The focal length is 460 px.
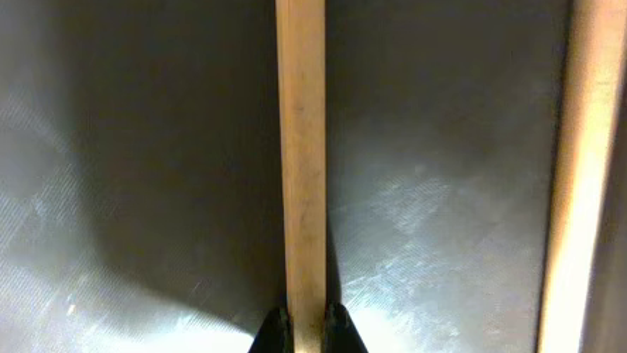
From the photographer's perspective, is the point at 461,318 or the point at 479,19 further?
the point at 461,318

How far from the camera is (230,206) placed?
0.086 m

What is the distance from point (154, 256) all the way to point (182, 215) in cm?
1.1

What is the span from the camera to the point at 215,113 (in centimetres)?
8.0

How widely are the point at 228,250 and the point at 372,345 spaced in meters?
0.039

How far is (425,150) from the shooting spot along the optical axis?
0.086m

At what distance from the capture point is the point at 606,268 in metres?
0.099

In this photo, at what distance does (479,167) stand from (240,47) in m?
0.050

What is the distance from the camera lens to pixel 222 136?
3.21 inches

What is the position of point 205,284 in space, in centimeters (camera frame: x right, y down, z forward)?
(-2.2, 2.2, 9.1)

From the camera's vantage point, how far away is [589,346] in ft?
0.349

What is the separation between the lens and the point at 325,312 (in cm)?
9.2

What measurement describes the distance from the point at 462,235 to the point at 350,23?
0.155 feet

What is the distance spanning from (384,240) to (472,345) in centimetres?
3.5

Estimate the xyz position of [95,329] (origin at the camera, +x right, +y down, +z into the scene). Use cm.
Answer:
(-4.5, 3.2, 9.2)

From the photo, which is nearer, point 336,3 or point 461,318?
point 336,3

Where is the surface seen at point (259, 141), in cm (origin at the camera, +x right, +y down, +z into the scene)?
(-1.0, -0.6, 8.3)

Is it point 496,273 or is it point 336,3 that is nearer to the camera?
point 336,3

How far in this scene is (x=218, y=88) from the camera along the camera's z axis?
0.258 feet

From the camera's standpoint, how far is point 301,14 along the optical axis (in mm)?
76
